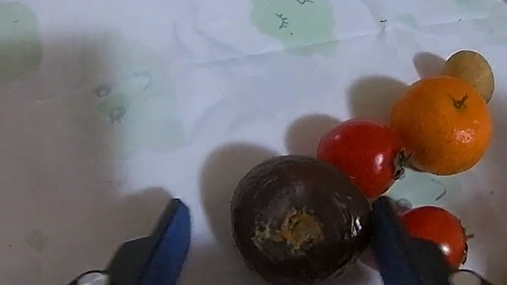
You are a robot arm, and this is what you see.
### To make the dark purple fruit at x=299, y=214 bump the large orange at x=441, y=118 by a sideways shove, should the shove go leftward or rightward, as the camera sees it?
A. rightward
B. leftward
A. rightward

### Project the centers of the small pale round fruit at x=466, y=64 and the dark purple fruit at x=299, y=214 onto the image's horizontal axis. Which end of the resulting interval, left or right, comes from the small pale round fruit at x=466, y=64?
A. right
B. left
A. right

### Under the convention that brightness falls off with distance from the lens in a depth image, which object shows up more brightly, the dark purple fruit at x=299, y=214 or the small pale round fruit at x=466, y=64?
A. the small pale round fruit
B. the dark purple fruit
B. the dark purple fruit

